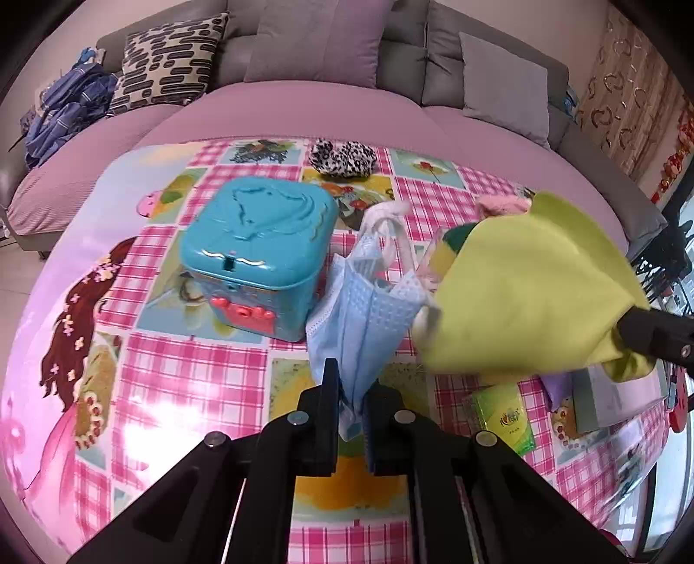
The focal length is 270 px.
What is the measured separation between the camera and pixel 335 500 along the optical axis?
5.36 inches

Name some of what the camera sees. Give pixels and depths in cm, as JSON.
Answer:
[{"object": "counter", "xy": [195, 368], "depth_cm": 16.8}, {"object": "turquoise plastic lidded box", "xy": [260, 251], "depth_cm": 12.3}]

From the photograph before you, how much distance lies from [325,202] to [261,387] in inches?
5.08

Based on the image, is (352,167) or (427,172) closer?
(352,167)

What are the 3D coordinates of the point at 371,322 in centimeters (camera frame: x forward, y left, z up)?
(7.9, -0.8, -0.7)

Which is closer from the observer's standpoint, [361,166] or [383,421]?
[383,421]

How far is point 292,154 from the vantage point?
0.337m

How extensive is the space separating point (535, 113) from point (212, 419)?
1.218 metres

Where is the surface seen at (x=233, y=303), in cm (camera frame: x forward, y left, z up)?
(14.9, 6.7, -0.3)

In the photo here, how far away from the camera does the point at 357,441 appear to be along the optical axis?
0.527 ft

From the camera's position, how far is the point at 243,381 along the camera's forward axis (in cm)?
17.1

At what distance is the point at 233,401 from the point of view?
16.2 cm

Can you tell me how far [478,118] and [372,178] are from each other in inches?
27.82

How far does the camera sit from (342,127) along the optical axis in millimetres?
446

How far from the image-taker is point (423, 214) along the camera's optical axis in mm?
299

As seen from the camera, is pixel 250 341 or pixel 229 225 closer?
pixel 229 225

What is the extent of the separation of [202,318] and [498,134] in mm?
913

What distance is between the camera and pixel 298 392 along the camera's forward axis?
0.174 meters
